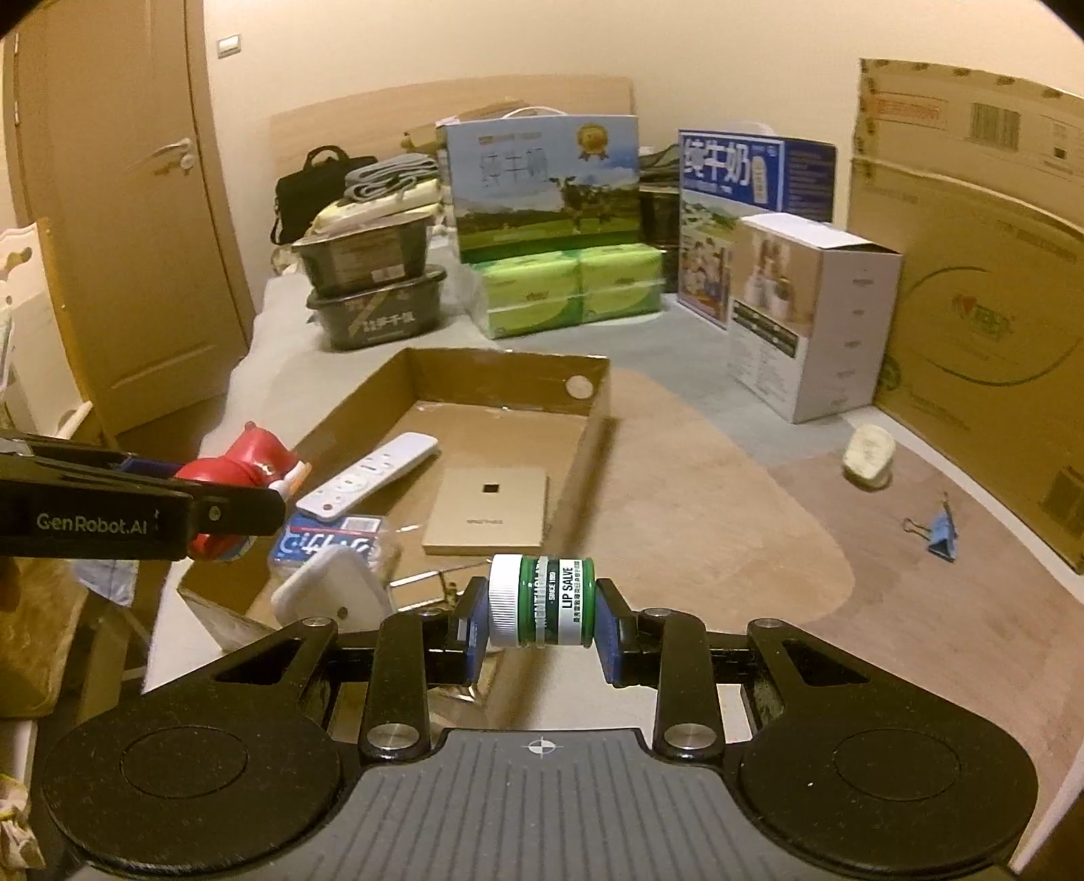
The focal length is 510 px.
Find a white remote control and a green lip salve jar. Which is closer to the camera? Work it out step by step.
White remote control: at (412, 448), depth ≈ 42.8 cm
Green lip salve jar: at (540, 598), depth ≈ 13.1 cm
Comparison: 13.1 < 42.8
Answer: green lip salve jar
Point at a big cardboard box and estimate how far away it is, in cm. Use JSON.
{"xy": [920, 154], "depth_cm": 31.1}
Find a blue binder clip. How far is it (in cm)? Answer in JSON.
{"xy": [942, 533], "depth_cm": 30.7}
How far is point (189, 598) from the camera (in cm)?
24.5
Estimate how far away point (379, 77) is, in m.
1.261
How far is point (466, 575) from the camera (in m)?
0.335
